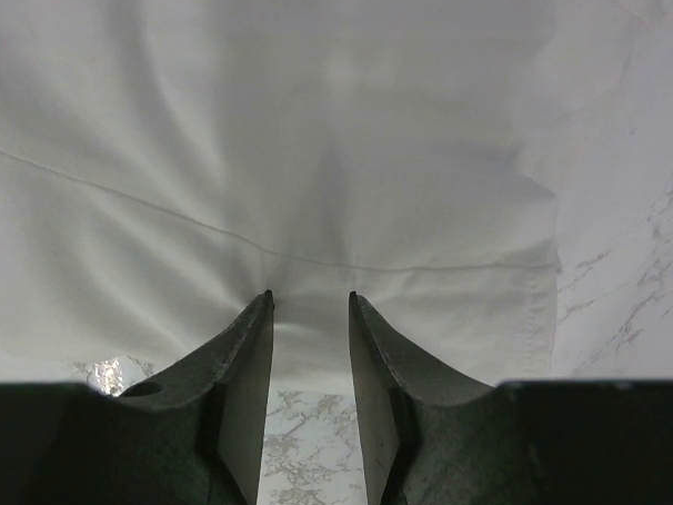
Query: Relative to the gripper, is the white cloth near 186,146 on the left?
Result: yes
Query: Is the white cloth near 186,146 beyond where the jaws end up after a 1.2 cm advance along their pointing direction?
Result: yes
